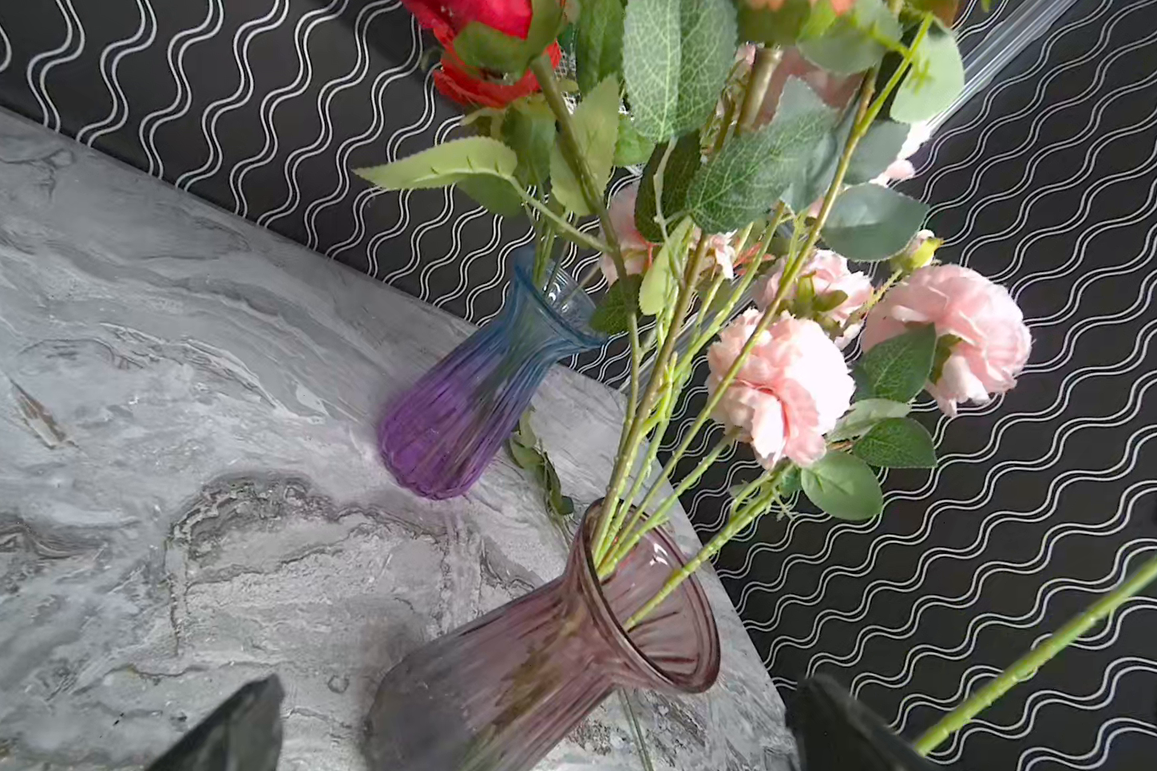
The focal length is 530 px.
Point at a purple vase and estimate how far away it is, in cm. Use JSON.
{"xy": [477, 704], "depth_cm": 28.9}
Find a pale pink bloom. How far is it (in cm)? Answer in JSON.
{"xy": [945, 294], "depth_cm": 27.3}
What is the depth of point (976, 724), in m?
0.608
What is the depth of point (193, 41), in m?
0.503
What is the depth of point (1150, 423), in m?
0.563
